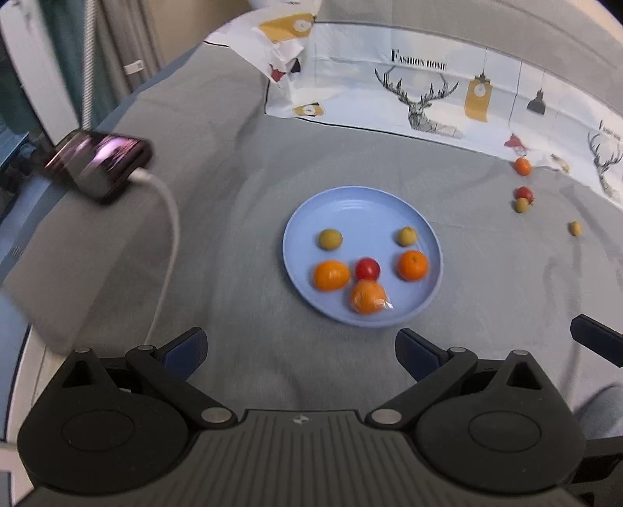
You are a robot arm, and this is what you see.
Camera distance of the spot seen at (x=428, y=89)?
50.9 centimetres
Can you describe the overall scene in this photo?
A black two-fingered gripper is held over a surface covered in grey fabric, where a round plate holds small orange, red and olive-coloured fruits. More small fruits lie loose on the right, near a white printed band with deer drawings. A dark device with a white cable is at the left.
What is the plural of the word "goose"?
Geese
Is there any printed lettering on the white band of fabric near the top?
Yes, there is
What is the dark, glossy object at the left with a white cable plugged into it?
A smartphone
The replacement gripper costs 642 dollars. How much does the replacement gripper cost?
The replacement gripper costs 642 dollars.
